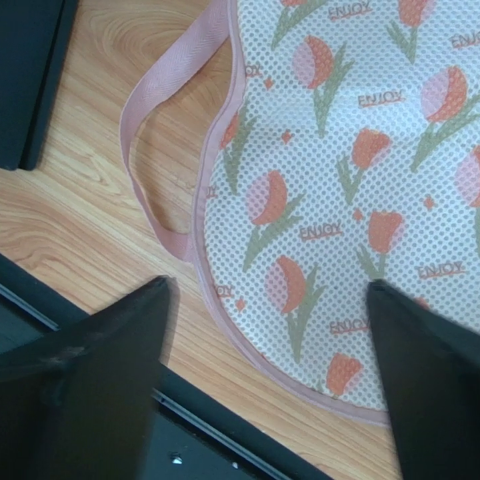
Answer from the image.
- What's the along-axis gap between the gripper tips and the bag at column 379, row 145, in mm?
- 103 millimetres.
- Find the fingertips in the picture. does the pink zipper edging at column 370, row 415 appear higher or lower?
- Lower.
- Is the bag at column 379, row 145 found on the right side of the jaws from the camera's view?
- Yes.
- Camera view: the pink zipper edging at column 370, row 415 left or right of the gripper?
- Right.
